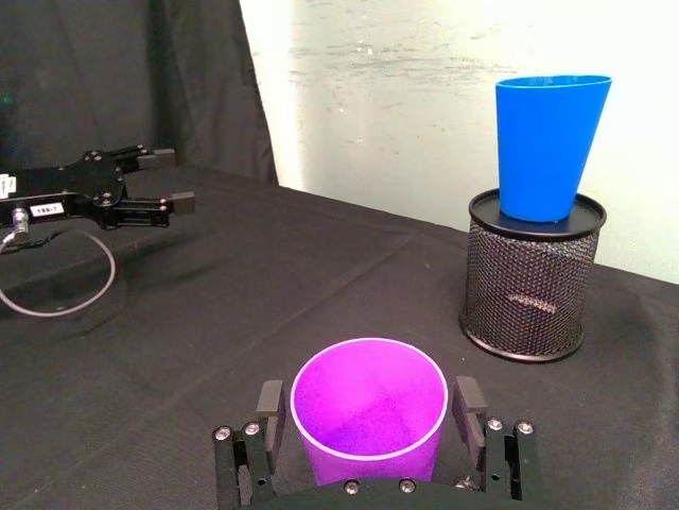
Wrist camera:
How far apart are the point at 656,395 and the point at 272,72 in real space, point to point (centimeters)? 98.3
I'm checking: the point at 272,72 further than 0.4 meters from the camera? yes
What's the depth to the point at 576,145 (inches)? 9.1
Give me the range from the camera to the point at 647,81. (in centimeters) 54.7
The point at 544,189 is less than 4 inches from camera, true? no
